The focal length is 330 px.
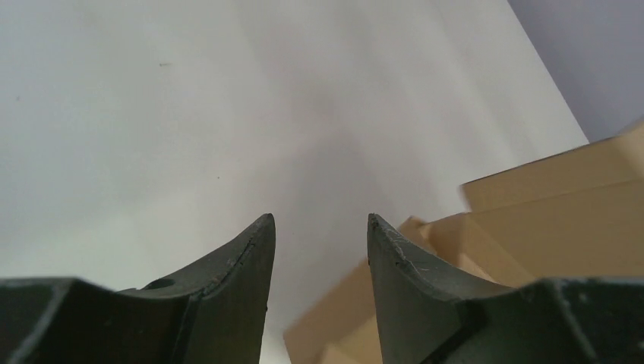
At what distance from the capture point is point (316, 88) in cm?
35.9

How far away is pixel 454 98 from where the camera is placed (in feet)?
1.528

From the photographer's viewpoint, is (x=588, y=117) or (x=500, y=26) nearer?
(x=500, y=26)

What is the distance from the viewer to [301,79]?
35.4 cm

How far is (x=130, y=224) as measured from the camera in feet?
0.804

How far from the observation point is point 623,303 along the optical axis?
3.2 cm

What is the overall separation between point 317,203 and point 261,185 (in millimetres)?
58

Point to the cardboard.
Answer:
(547, 213)

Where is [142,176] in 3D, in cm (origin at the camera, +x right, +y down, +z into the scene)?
(-14.4, -0.5, 25.8)

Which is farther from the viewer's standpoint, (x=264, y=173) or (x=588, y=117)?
(x=588, y=117)

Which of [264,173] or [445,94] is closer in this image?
[264,173]

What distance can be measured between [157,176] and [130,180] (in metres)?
0.020

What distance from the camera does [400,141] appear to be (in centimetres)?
39.4

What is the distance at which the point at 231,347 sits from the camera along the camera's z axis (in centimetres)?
7.9

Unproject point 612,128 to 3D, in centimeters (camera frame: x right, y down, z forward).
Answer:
(55.8, -10.6, 62.4)

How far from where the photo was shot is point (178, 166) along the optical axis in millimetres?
272

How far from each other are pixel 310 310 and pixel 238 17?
300mm

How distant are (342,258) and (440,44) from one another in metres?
0.366
